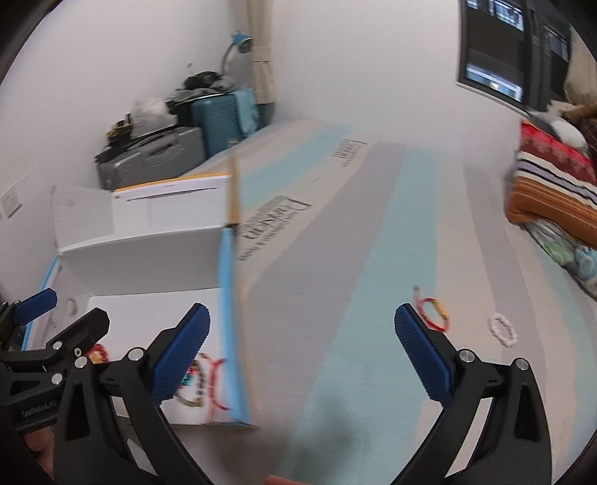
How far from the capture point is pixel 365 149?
922 millimetres

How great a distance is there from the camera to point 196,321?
0.09 metres

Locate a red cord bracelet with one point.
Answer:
(433, 312)

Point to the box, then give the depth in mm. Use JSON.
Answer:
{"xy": [149, 257], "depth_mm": 284}

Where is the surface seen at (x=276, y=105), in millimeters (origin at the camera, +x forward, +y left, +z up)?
(1155, 165, 801)

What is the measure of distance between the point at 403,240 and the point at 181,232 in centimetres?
44.3

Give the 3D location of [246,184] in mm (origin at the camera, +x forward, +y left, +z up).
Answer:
(660, 176, 177)

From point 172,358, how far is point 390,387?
0.27 meters

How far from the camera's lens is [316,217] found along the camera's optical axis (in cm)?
54.2

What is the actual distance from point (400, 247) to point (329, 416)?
365 mm

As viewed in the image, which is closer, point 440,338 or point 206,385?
point 440,338

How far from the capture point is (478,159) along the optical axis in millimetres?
852

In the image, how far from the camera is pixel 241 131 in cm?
104.5

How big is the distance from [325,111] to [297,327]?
1.13m

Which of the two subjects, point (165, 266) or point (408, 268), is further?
point (408, 268)

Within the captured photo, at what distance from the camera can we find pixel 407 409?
8.33 inches

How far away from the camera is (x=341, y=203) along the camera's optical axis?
60.3 centimetres

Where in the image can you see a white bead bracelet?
(502, 330)

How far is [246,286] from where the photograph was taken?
0.36m
